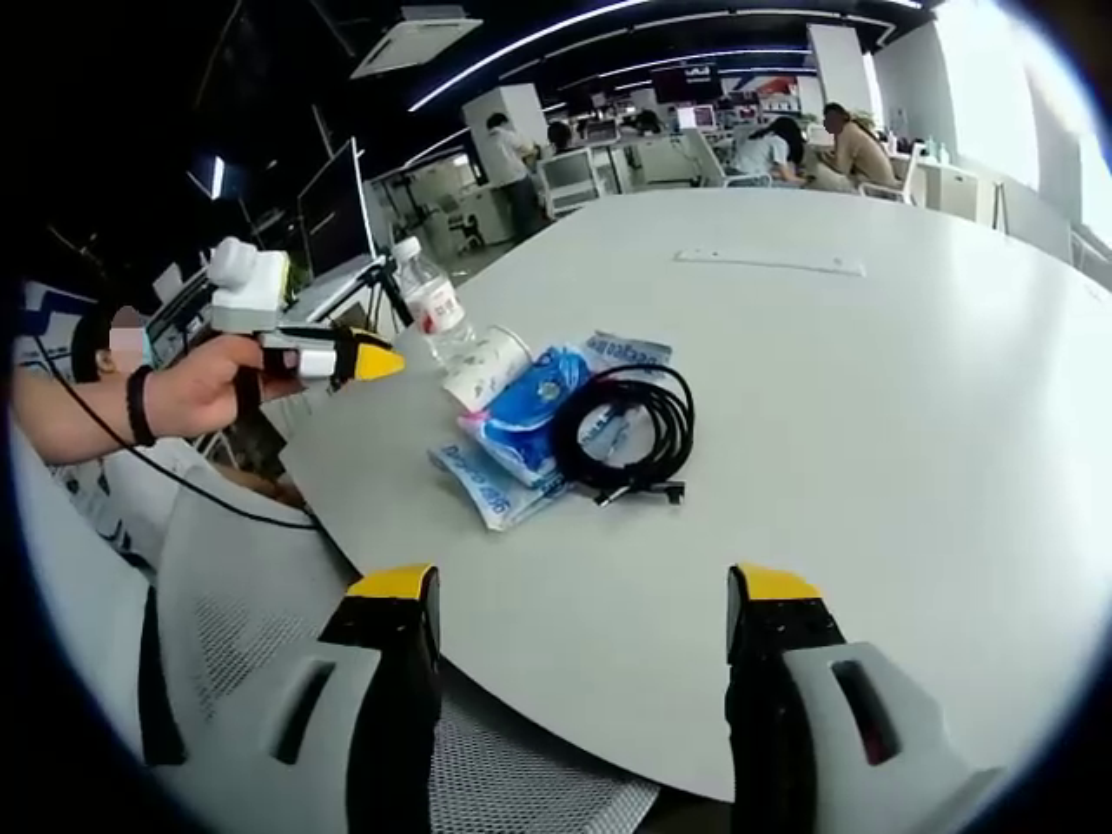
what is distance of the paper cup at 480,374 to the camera 13.0 in
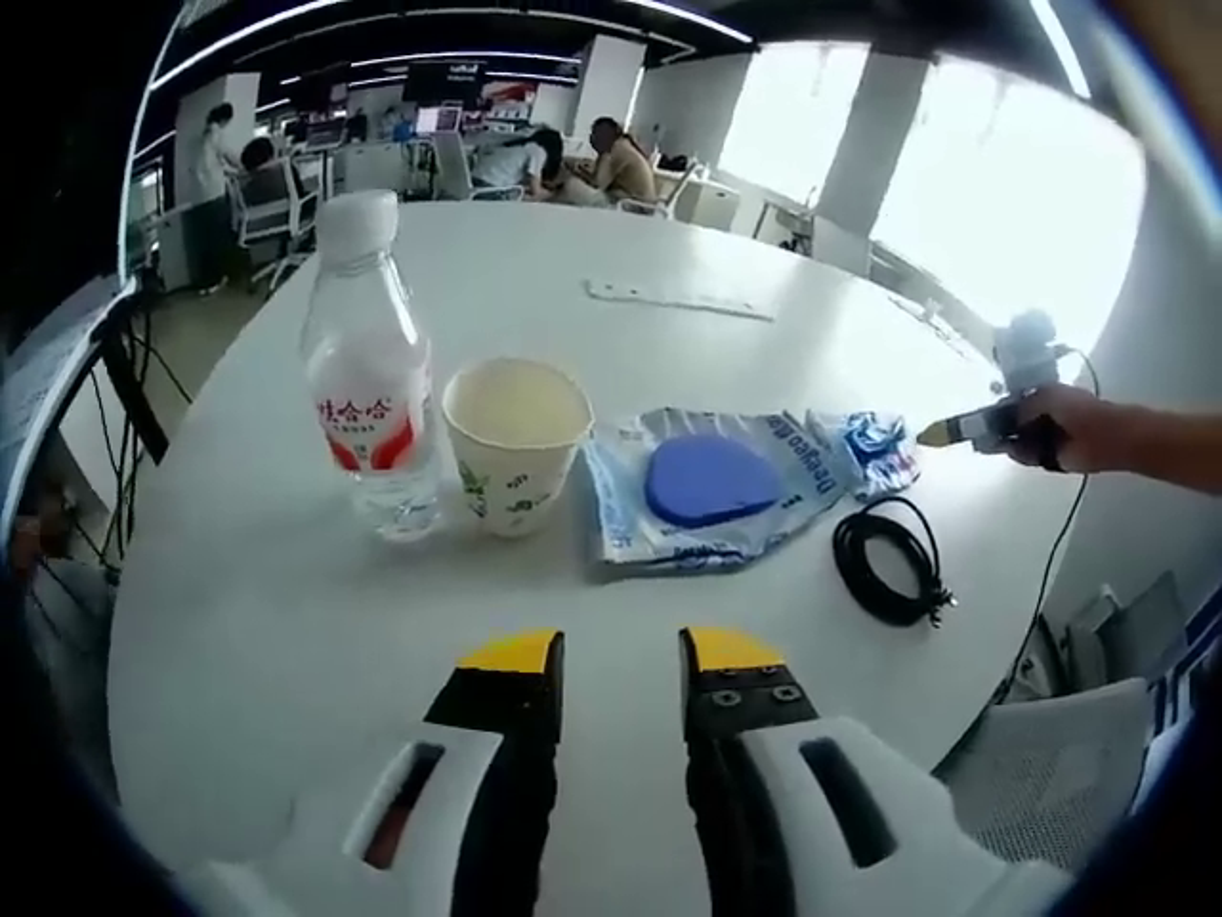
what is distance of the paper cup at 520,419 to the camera 8.1 in
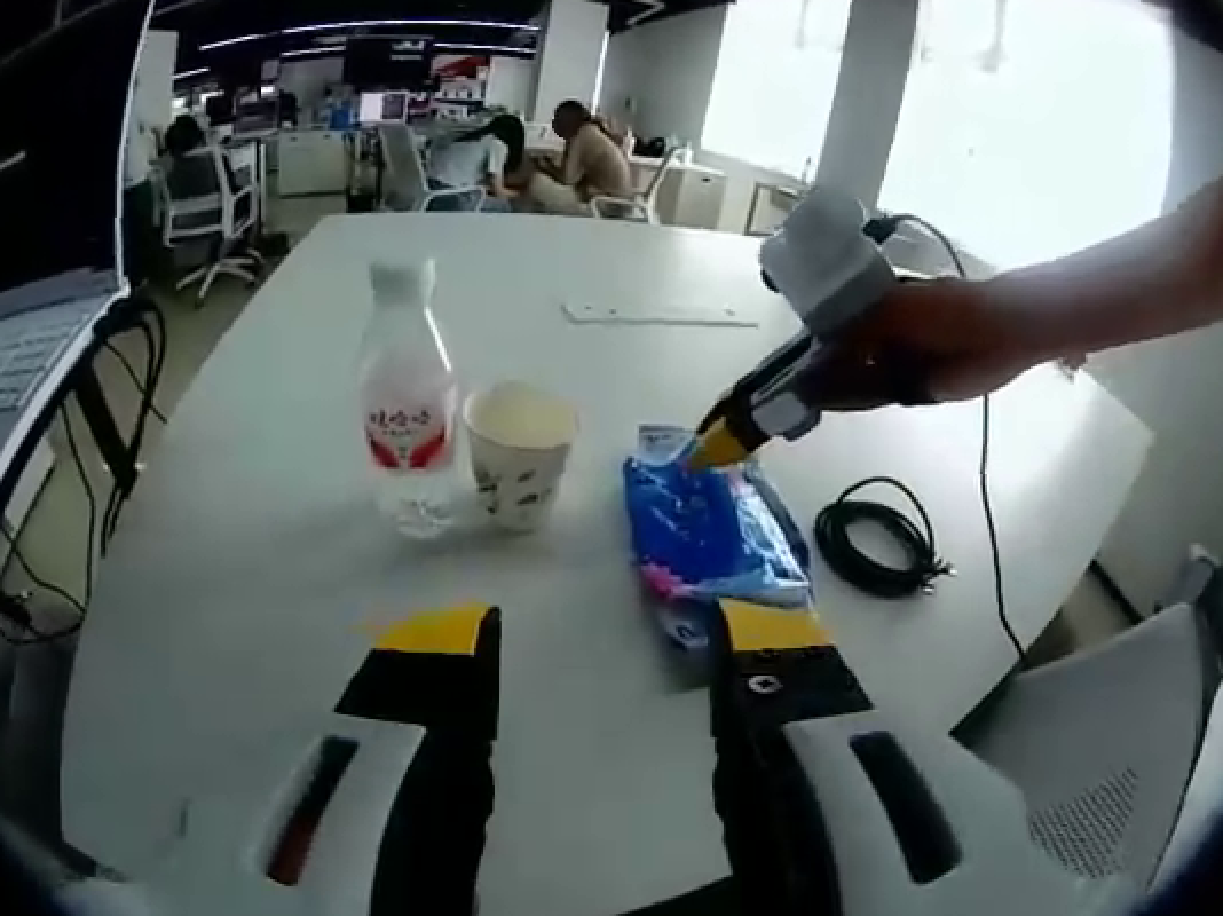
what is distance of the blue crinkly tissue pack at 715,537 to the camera 11.7 in
